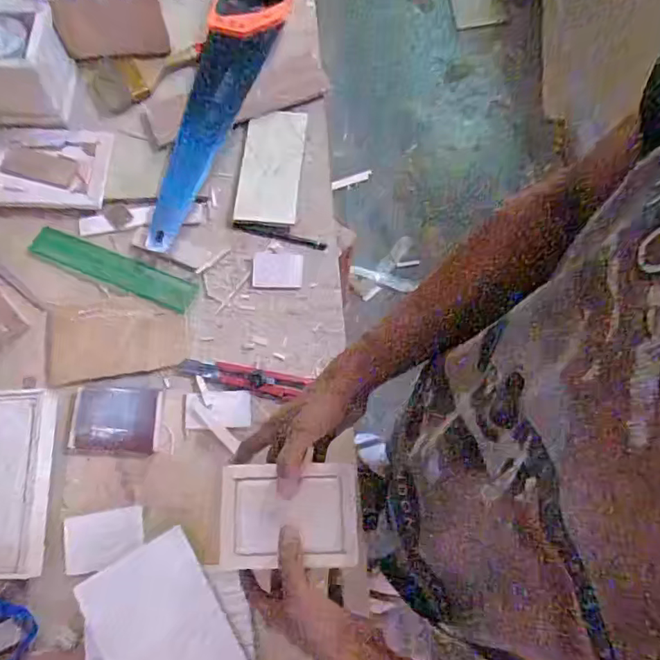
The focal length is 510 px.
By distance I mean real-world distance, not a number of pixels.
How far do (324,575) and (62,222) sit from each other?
61.9cm

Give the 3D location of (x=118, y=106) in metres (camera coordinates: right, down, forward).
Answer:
(-0.326, -0.338, 0.801)

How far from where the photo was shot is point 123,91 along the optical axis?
0.80 m

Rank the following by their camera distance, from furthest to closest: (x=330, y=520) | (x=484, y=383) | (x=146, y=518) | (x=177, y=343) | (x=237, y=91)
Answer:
(x=237, y=91) → (x=177, y=343) → (x=146, y=518) → (x=330, y=520) → (x=484, y=383)

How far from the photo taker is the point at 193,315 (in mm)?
688

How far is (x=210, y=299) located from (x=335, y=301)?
172 millimetres

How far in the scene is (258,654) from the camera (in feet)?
1.71

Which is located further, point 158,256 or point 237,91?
point 237,91

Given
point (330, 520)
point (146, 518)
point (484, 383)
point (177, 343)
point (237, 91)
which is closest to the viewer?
point (484, 383)

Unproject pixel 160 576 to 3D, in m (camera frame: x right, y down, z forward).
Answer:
(-0.195, 0.282, 0.543)

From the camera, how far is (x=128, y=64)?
820 millimetres

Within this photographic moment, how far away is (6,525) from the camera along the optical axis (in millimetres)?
526

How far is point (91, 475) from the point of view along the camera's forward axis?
1.942 ft

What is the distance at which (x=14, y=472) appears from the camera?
54.9 centimetres

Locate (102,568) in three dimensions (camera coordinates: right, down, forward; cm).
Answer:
(-26.5, 27.7, 54.8)

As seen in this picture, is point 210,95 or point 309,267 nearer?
point 309,267

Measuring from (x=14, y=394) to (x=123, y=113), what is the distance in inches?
18.33

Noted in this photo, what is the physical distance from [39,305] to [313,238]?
1.264 feet

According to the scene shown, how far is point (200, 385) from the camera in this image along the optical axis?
2.103ft

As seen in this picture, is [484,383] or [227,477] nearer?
[484,383]

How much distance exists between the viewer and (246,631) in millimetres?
527

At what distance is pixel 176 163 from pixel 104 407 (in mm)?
383

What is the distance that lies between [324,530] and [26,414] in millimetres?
387
